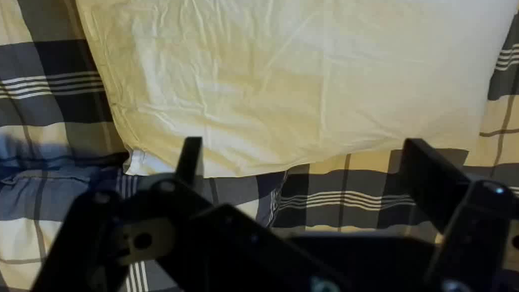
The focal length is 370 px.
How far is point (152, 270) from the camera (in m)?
0.67
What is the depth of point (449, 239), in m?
0.09
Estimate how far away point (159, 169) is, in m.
0.67
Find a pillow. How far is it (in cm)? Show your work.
Location: (297, 45)
Edges: (92, 53), (498, 53)
Size in the image = 498 − 92 = 406 px
True size ≈ 61.4 cm
Depth = focal length × true size / size in the image = 370 × 61.4 / 406 = 56.0 cm
